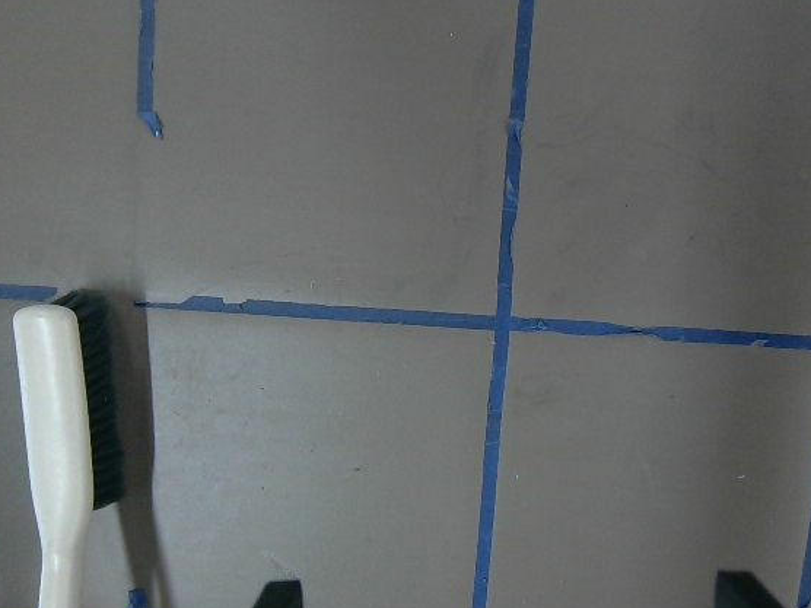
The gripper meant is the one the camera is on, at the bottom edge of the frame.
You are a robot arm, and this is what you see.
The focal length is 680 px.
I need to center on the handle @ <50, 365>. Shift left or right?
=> Looks like left.
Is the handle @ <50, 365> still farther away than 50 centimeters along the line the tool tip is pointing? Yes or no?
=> no
